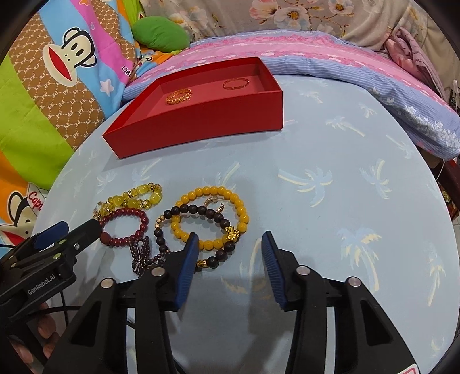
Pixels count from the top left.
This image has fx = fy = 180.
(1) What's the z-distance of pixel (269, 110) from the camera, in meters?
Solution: ~0.175 m
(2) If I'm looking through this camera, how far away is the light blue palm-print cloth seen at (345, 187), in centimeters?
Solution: ~13.8 cm
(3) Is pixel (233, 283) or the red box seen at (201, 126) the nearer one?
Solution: pixel (233, 283)
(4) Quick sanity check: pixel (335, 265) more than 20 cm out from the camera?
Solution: no
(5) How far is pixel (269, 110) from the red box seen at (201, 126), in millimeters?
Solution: ~80 mm
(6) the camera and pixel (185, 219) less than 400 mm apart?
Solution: yes
